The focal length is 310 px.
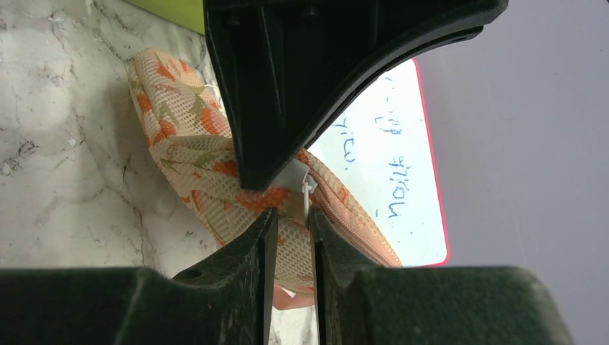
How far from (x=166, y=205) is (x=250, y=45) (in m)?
0.229

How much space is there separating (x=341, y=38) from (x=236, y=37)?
42 millimetres

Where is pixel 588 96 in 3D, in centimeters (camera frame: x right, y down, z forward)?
(48.7, -13.5, 53.2)

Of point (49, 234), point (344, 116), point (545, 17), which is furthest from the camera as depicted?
point (545, 17)

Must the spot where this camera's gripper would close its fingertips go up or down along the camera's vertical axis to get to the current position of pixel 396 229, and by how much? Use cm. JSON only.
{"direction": "down", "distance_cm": 7.4}

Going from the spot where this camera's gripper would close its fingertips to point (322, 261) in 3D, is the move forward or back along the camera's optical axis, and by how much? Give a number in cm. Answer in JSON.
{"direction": "back", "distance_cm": 6.7}

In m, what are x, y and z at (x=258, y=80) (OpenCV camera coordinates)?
(-0.020, -0.038, 0.127)

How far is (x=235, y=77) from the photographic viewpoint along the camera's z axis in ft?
0.422

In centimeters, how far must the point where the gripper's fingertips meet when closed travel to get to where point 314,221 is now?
3.0

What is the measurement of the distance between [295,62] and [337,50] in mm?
17

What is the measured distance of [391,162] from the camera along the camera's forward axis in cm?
55.1

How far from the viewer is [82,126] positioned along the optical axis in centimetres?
25.2

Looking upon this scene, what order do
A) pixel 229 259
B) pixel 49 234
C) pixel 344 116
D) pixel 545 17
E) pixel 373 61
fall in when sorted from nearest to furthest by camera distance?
1. pixel 229 259
2. pixel 373 61
3. pixel 49 234
4. pixel 344 116
5. pixel 545 17

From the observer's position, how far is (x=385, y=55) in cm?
10.4

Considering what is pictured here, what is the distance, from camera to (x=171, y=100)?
231mm

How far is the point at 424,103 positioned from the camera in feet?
2.044

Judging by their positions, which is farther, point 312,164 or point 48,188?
point 48,188

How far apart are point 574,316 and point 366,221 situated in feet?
2.117

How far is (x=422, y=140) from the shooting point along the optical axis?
59.8 cm

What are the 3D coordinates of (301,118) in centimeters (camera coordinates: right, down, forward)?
(-0.2, -2.3, 12.6)

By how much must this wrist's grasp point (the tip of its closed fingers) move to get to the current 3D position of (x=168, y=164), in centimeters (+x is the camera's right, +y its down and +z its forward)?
(-7.5, -2.4, 3.5)

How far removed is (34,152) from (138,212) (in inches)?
3.45

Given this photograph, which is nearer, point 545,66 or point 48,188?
point 48,188

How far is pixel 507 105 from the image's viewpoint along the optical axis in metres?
0.594

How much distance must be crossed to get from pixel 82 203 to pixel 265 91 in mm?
203

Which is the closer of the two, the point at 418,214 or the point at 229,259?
the point at 229,259

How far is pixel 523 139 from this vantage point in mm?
581
